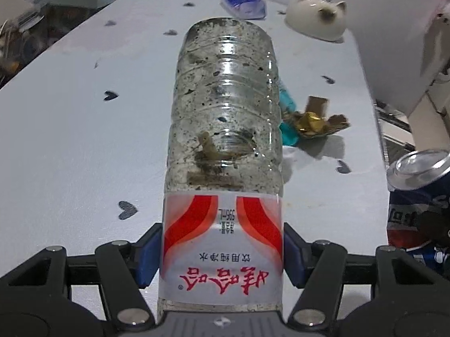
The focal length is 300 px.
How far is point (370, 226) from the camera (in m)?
0.385
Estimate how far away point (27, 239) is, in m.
0.282
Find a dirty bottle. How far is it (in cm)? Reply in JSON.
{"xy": [221, 262], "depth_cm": 10.5}
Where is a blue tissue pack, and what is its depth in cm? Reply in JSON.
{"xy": [241, 0], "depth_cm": 70.7}
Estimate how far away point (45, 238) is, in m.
0.289
